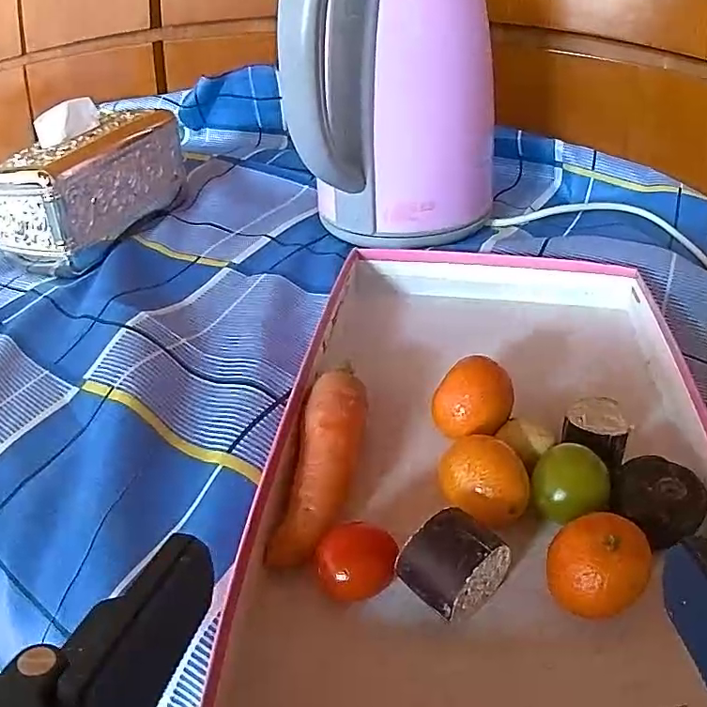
If the robot picked up the pink-rimmed tray at (689,400), it would carry it to the pink kettle by moving it to the left in the frame.
The small pale fruit at (527,440), as compared with the pink kettle, is found further to the right in the image.
Which way the dark cut cylinder moves to reach the carrot, left or right in the image: left.
To place the silver tissue box at (85,204) at the carrot, the robot would have to move it horizontally to the right in the image.
